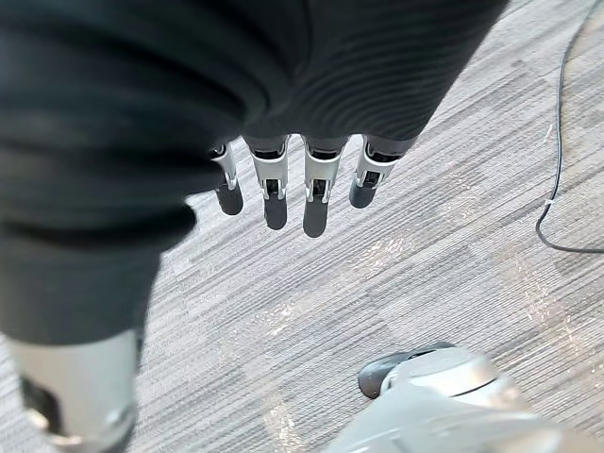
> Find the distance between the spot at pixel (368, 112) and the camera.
0.068 m
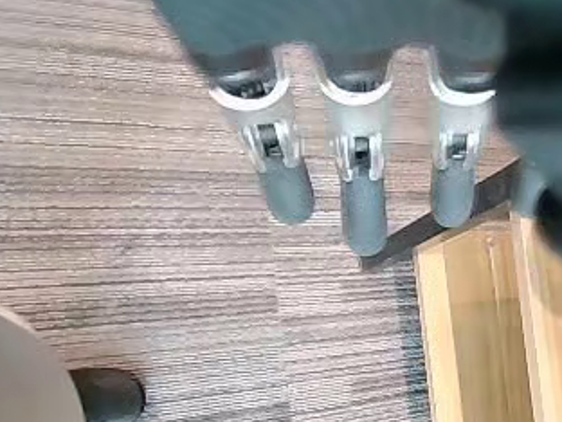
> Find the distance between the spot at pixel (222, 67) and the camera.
0.111 m
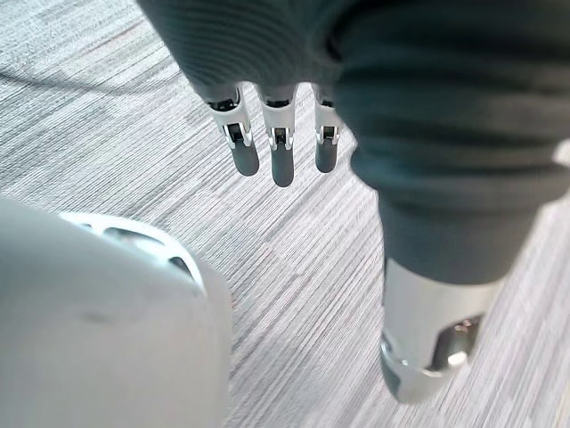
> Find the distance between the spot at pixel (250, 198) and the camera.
0.562 m
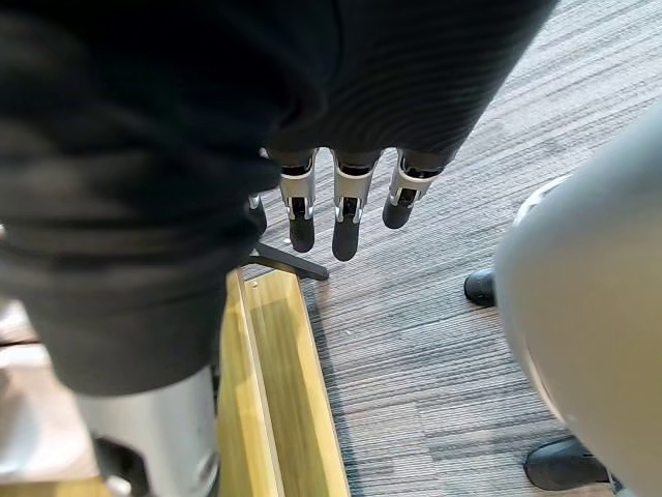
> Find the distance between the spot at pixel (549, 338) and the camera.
0.131 m
